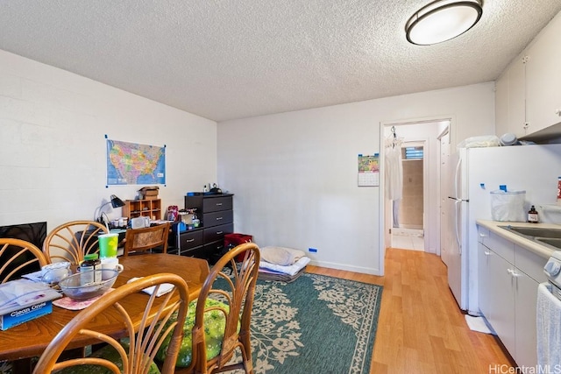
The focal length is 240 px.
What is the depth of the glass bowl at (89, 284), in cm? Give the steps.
Edges: (59, 284), (118, 274)
Actual span: about 27.6 cm
Span in the image = sqrt((118 - 59)^2 + (284 - 274)^2) = 60 px
Distance = focal length * actual span / span in the image = 240 * 27.6 / 60 = 110.4 cm
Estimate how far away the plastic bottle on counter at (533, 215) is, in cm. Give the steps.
Edges: (533, 204), (533, 223)
Actual span: about 15.2 cm
Span in the image = 223 - 204 = 19 px
Distance = focal length * actual span / span in the image = 240 * 15.2 / 19 = 192.0 cm
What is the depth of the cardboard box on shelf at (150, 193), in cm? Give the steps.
Edges: (138, 192), (159, 192)
Actual span: about 27.0 cm
Span in the image = 159 - 138 = 21 px
Distance = focal length * actual span / span in the image = 240 * 27.0 / 21 = 308.6 cm
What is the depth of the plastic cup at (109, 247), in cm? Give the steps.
Edges: (108, 233), (108, 258)
Actual span: about 13.6 cm
Span in the image = 258 - 233 = 25 px
Distance = focal length * actual span / span in the image = 240 * 13.6 / 25 = 130.6 cm
